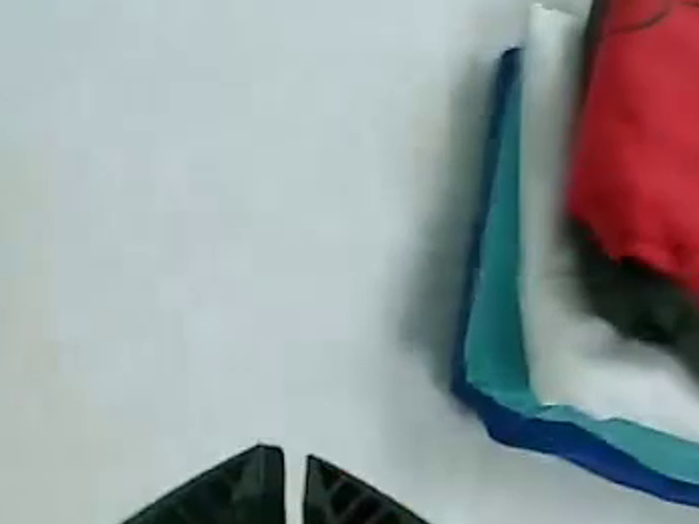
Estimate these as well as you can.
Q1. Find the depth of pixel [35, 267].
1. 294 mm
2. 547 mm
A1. 1. 294 mm

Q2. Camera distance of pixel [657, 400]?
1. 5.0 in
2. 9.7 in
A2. 2. 9.7 in

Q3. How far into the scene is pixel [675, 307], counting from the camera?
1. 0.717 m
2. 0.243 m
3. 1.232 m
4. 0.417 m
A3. 2. 0.243 m

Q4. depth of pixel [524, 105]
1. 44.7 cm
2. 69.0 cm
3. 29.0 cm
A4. 3. 29.0 cm

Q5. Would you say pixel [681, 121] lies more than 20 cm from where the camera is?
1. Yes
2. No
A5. 1. Yes

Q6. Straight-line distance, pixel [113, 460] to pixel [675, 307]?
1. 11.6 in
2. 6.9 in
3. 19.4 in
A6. 2. 6.9 in

